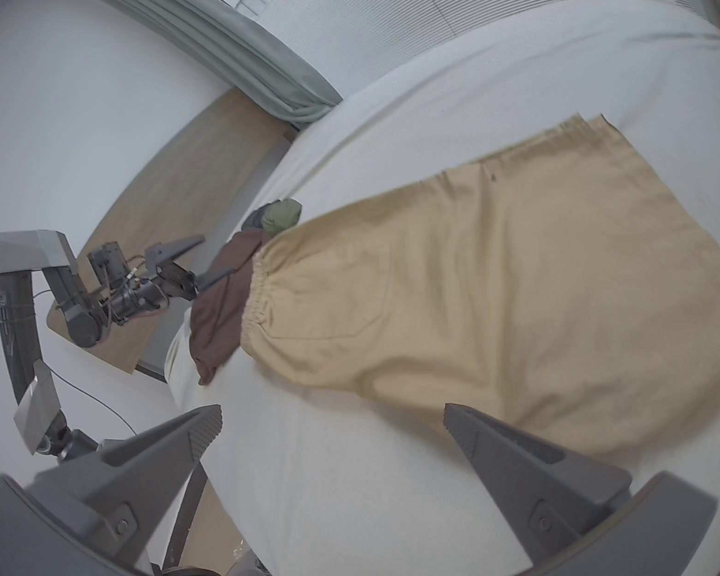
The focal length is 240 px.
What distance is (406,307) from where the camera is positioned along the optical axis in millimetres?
198

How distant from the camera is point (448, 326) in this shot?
0.165 metres

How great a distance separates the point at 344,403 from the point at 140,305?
0.333 m

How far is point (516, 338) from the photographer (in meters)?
0.148

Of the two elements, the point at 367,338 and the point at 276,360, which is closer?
the point at 367,338

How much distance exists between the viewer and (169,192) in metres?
0.758

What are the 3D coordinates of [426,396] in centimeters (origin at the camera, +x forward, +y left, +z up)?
(14.6, -4.4, -6.9)

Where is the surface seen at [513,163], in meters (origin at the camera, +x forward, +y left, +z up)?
(0.204, -0.157, 0.122)

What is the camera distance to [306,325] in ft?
0.814

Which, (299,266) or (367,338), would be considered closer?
(367,338)

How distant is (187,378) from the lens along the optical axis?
0.512m

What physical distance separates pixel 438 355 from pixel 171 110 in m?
1.417

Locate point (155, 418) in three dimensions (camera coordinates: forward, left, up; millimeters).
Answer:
(659, 786, -522)

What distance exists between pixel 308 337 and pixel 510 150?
0.284 m

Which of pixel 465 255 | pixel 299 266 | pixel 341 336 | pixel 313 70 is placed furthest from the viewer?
pixel 313 70

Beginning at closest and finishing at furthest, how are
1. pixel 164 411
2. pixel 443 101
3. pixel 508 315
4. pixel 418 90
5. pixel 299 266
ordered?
pixel 508 315, pixel 299 266, pixel 443 101, pixel 418 90, pixel 164 411

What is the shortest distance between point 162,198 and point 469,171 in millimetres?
1070

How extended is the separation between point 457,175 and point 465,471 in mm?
254

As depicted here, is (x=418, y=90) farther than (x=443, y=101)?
Yes

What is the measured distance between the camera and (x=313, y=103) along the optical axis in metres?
1.063

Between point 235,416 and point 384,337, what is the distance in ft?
0.866

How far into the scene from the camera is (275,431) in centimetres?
23.5

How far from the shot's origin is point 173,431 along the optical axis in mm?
55
